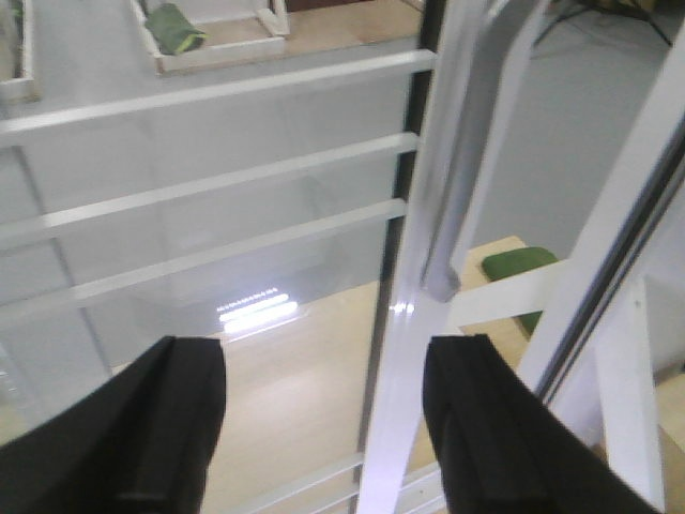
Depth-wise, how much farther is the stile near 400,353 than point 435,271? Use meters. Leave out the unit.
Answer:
0.207
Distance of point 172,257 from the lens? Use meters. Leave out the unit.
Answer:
0.403
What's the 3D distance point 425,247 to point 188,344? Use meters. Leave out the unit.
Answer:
0.421
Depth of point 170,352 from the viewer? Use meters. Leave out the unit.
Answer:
0.105
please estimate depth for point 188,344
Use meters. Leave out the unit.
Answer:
0.110
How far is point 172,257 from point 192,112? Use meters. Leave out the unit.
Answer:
0.120
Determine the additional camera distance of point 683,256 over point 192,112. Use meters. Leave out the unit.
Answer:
0.411
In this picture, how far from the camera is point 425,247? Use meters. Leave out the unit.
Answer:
0.513
